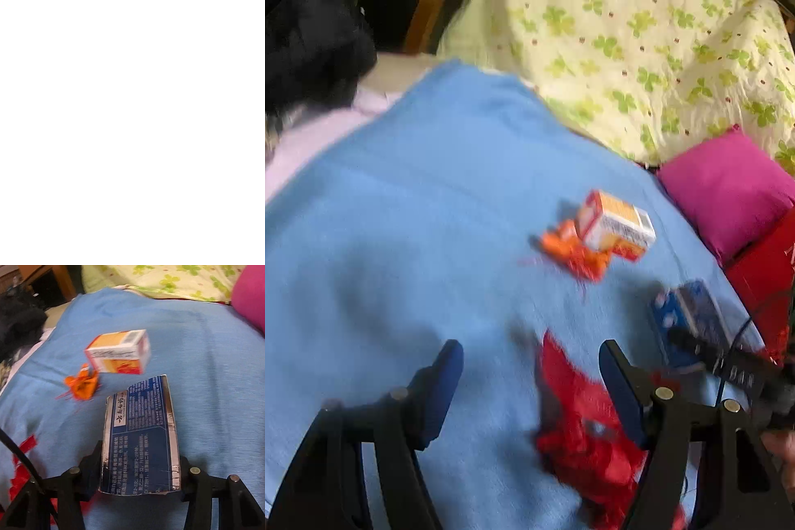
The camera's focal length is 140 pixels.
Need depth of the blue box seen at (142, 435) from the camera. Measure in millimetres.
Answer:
~86 millimeters
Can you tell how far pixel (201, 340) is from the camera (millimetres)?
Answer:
~221 millimeters
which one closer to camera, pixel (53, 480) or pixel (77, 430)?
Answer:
pixel (53, 480)
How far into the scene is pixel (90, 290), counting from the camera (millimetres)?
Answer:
~750 millimeters
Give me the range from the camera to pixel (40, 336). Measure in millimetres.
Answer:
~514 millimeters
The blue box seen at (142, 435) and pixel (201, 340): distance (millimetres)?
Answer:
~223 millimeters
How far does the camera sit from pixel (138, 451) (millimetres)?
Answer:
~81 millimeters
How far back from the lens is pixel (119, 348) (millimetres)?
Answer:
~171 millimeters
